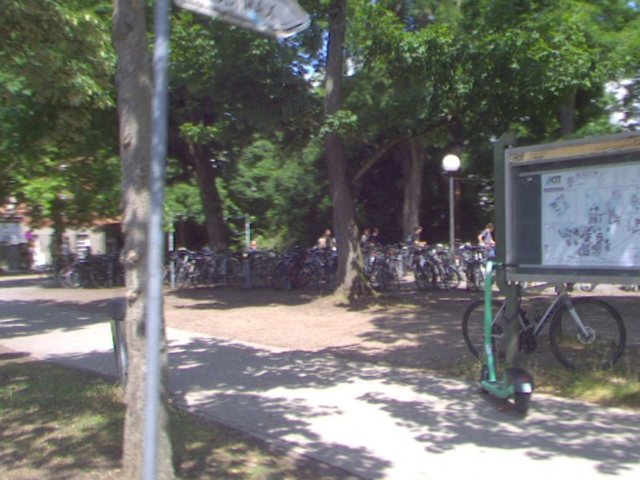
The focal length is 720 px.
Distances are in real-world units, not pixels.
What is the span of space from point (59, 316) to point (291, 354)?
7283 mm

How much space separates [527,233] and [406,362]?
213 centimetres

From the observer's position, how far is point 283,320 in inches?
485

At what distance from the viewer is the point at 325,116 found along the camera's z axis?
1409cm

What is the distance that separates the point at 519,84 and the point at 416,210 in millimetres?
18151

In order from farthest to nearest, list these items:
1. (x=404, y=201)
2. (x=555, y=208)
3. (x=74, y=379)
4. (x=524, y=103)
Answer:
(x=404, y=201) > (x=524, y=103) > (x=74, y=379) > (x=555, y=208)

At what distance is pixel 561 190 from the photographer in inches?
258

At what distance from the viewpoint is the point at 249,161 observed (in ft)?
164

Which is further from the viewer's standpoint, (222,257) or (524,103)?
(222,257)

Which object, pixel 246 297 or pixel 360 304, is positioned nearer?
pixel 360 304

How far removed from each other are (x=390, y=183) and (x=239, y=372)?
27147mm

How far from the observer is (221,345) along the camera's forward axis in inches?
386

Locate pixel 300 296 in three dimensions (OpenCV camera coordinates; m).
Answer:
(-0.45, 1.29, 17.02)

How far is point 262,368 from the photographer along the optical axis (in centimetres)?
801

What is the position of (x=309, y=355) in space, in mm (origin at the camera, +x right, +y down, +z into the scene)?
(-126, 1358, 8786)

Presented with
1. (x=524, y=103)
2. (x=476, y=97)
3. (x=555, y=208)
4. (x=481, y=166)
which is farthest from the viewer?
(x=481, y=166)

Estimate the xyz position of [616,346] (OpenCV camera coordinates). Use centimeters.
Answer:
(332, 115, 798)

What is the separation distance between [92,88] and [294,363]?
642 cm

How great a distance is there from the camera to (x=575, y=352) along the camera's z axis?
8.10m

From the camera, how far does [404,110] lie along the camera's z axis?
540 inches

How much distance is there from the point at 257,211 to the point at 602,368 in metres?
38.5

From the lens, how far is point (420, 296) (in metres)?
16.4

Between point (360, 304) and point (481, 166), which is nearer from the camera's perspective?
point (360, 304)
